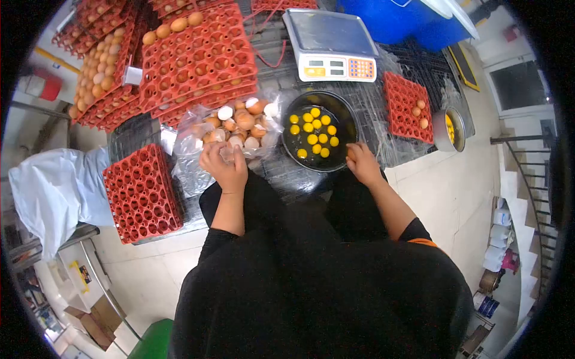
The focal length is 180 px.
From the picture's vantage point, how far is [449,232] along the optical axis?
0.98 metres

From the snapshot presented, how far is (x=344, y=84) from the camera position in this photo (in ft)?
2.06

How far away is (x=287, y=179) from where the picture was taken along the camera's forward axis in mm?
621

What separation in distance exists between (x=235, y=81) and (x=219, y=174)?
22.3 centimetres

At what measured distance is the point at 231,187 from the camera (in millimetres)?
359

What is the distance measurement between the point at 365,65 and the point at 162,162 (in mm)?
832

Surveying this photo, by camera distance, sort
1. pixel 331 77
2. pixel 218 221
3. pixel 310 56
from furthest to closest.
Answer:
pixel 331 77, pixel 310 56, pixel 218 221

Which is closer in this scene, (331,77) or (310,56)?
(310,56)

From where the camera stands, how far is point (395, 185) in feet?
2.71

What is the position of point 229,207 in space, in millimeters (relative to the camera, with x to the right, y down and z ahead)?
(-104, 49, 357)

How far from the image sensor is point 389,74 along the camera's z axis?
60.2cm

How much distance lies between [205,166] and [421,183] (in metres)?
1.09

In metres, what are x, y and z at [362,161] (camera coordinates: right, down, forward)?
(0.208, -0.055, 0.438)

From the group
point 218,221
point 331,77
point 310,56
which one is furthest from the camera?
point 331,77

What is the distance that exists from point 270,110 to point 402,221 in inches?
17.41

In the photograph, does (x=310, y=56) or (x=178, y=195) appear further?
(x=178, y=195)

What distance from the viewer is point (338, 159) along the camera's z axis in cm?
63.1

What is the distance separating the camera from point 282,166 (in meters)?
0.62

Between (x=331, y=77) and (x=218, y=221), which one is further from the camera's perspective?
(x=331, y=77)

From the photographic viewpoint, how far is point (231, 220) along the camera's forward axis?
1.145ft

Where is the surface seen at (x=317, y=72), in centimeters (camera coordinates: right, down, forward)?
(12.6, -38.7, 55.1)

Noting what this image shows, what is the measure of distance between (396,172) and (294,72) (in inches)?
26.29

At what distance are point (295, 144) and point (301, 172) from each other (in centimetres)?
9.6
